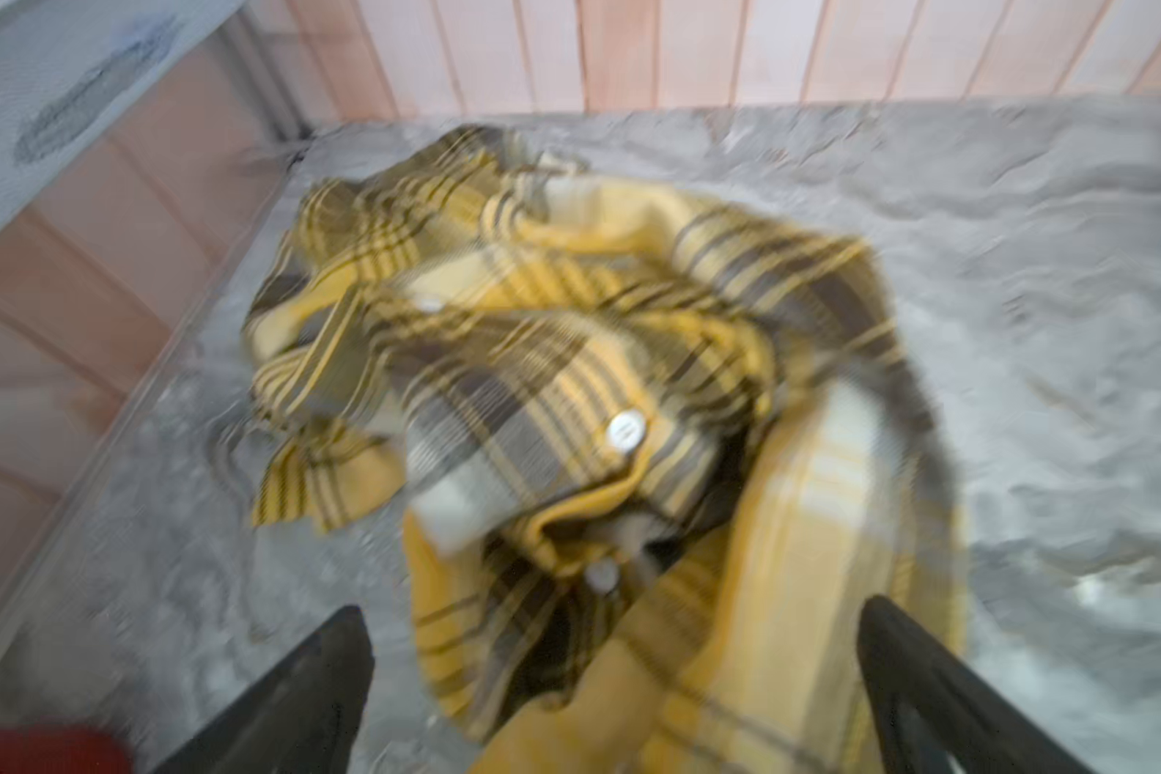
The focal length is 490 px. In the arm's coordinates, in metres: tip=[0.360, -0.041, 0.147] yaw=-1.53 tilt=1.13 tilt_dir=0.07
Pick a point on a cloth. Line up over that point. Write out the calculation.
Cloth: pixel (614, 366)
Going straight down, the gripper lands at: (622, 673)
Offset right in the picture ≈ 0.000 m
Offset up in the picture ≈ 0.077 m
Picture right, in the arm's axes = (cos(yaw), sin(yaw)) = (cos(-1.53), sin(-1.53)) = (0.041, -0.999)
Picture up, in the arm's axes = (-sin(yaw), cos(yaw)) = (0.999, 0.041)
Move = offset right × picture right + offset up × picture up = 0.000 × (0.041, -0.999) + 0.077 × (0.999, 0.041) = (0.077, 0.003) m
Target = tip + move = (0.360, -0.041) + (0.077, 0.003) = (0.437, -0.038) m
Distance to move = √(0.077² + 0.003²) = 0.077 m
Lined up to begin with (within 0.02 m)? 0.077 ≥ 0.02, so no
